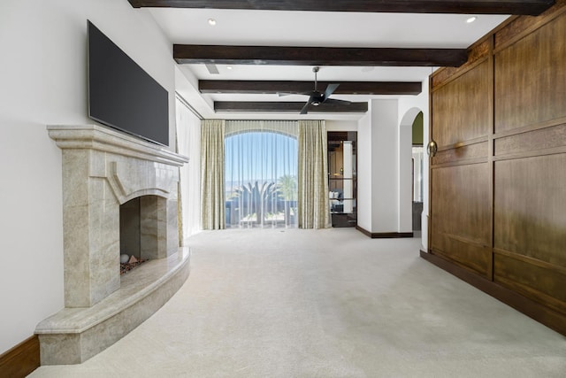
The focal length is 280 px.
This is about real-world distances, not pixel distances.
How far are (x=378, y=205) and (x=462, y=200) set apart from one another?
239 centimetres

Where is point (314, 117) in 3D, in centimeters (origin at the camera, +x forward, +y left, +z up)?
(660, -75, 171)

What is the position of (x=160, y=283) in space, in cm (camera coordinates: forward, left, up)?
(246, 109, -84)

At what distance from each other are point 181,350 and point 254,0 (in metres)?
2.70

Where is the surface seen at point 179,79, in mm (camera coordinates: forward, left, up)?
(4086, 1536, 1621)

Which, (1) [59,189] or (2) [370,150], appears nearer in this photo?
(1) [59,189]

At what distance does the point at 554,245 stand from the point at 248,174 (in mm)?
5644

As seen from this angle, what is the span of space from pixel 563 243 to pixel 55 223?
3.66m

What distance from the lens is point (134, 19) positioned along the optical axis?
8.46ft

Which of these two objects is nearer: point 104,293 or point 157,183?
point 104,293

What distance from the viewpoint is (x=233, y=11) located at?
9.09 ft

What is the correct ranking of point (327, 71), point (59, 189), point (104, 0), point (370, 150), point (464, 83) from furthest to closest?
1. point (370, 150)
2. point (327, 71)
3. point (464, 83)
4. point (104, 0)
5. point (59, 189)

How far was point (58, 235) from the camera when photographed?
1.77 metres

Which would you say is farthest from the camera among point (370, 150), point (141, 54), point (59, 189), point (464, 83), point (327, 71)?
point (370, 150)

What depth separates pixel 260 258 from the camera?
416 centimetres

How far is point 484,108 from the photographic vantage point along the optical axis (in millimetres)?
3000

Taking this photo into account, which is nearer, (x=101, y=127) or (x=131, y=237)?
(x=101, y=127)

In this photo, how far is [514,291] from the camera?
258cm

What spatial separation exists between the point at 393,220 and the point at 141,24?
5.34 m

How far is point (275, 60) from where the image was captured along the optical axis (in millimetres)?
3473

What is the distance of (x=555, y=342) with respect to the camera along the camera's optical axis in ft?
6.49

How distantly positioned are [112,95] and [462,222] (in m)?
3.94

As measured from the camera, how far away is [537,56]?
7.81 feet
